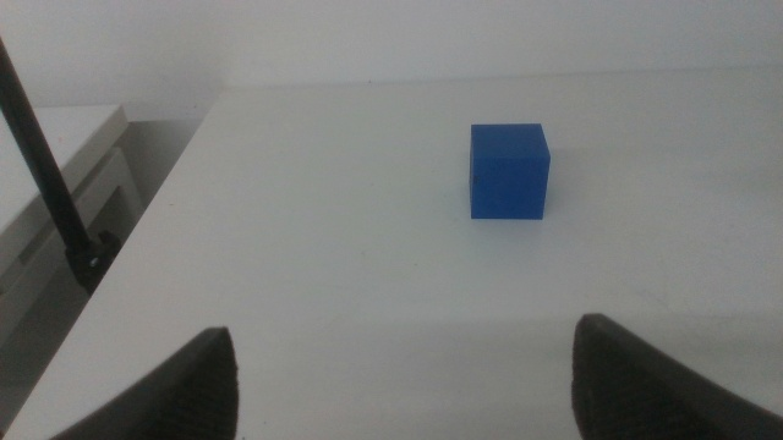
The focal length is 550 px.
Query: Which way and how far, on each of its three axes, should the hand travel to reach the dark rod at (17, 109)? Spell it out.
Result: two hundred fifty-seven millimetres to the left / eight millimetres up / two hundred seventy-nine millimetres forward
Query: Forward distance along the approach axis, fingertips to the blue cube at (509, 150)? Spell it out.
Result: two hundred forty-eight millimetres
Query: Looking at the image, is the blue cube at (509, 150) situated on the gripper's left or right?
Result: right
